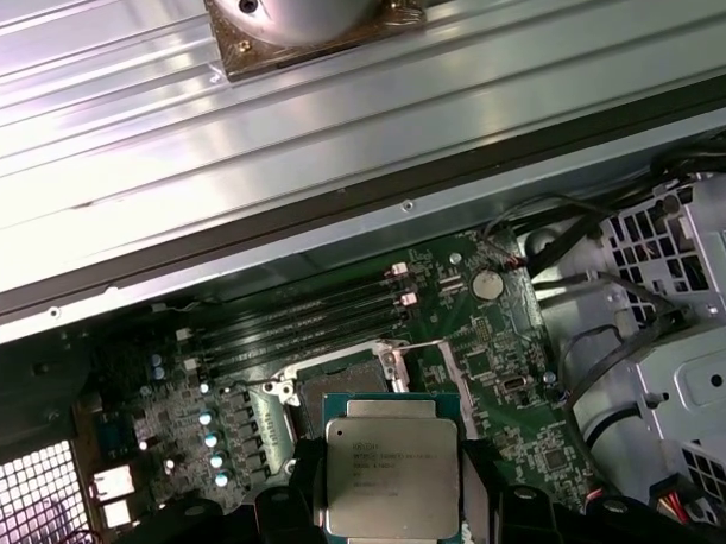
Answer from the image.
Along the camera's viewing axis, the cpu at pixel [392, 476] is 146 mm out.
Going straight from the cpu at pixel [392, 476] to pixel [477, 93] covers 301 mm.
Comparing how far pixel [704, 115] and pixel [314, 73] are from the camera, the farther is pixel [314, 73].
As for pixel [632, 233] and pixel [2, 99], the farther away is pixel [2, 99].
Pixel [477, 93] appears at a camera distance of 356 mm.
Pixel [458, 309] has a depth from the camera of 318 mm.
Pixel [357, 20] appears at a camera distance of 347 mm.
